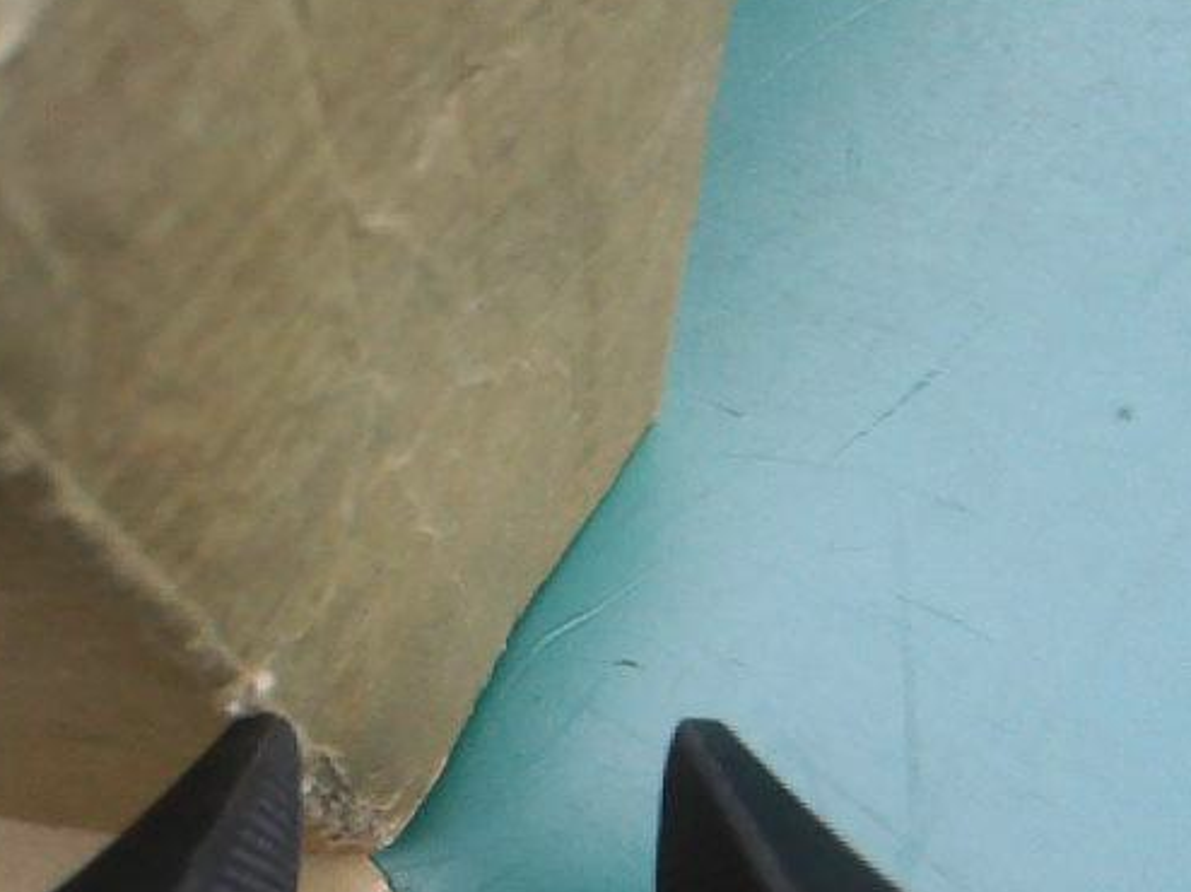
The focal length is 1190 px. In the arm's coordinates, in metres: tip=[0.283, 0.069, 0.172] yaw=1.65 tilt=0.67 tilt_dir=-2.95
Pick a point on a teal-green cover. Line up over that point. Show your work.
Teal-green cover: at (951, 401)
Going straight down, the gripper lands at: (515, 826)
Gap right in the image ≈ 0.084 m
Gap up in the image ≈ 0.081 m
Image right, in the arm's axes = (cos(yaw), sin(yaw)) = (cos(1.65), sin(1.65)) = (-0.079, 0.997)
Image up, in the arm's axes = (-sin(yaw), cos(yaw)) = (-0.997, -0.079)
Move = gap right * image right + gap up * image up = 0.084 * (-0.079, 0.997) + 0.081 * (-0.997, -0.079) = (-0.087, 0.077) m
Target = tip + move = (0.283, 0.069) + (-0.087, 0.077) = (0.196, 0.146) m
Distance to move = sqrt((-0.087)^2 + 0.077^2) = 0.116 m
Lined up before the move (within 0.02 m)? 0.116 >= 0.02, so no
